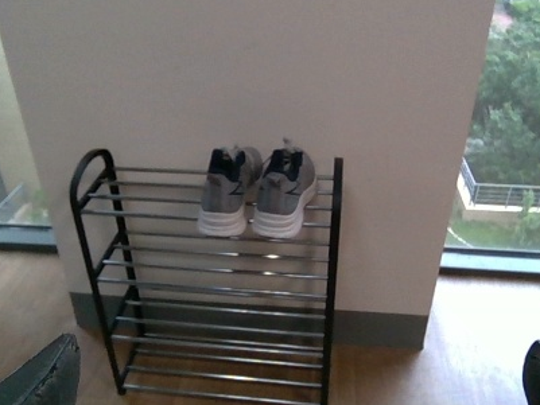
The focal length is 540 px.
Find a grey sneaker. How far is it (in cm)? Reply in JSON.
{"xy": [233, 167], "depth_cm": 91.1}
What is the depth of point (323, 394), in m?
1.071
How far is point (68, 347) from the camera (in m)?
0.095
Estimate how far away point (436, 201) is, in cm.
99.8
